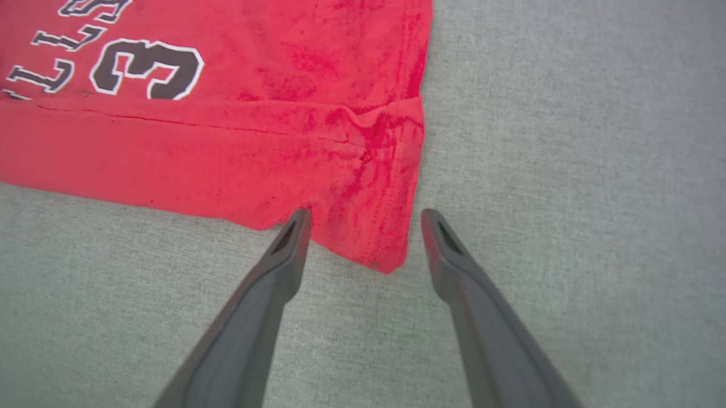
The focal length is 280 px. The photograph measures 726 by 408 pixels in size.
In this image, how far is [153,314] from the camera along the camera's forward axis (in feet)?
0.50

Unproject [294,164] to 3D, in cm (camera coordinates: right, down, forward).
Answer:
(-3.7, -2.0, 15.4)

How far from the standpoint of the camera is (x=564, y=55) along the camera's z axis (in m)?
0.17

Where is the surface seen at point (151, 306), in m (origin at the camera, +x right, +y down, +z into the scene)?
(-0.118, 0.059, 0.152)

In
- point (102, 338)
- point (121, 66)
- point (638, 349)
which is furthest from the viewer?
point (121, 66)

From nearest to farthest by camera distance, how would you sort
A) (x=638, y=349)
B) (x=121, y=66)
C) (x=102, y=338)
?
(x=638, y=349), (x=102, y=338), (x=121, y=66)

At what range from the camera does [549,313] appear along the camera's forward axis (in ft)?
0.45

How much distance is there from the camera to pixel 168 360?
0.15 metres

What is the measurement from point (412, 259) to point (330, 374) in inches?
2.84

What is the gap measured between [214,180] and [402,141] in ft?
0.35

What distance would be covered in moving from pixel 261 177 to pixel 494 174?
128 mm

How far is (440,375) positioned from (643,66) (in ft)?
0.72

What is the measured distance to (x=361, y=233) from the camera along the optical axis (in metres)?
0.15

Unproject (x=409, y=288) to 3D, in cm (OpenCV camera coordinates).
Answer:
(2.5, 4.5, 14.4)

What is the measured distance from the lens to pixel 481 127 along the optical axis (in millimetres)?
157

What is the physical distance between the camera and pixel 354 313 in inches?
5.65

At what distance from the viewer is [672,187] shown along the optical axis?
146 millimetres

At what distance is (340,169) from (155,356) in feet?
0.48

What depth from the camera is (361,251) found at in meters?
0.14

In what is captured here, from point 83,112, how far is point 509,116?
262 mm

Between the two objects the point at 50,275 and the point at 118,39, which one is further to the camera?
the point at 118,39

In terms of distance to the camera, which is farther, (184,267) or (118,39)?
(118,39)
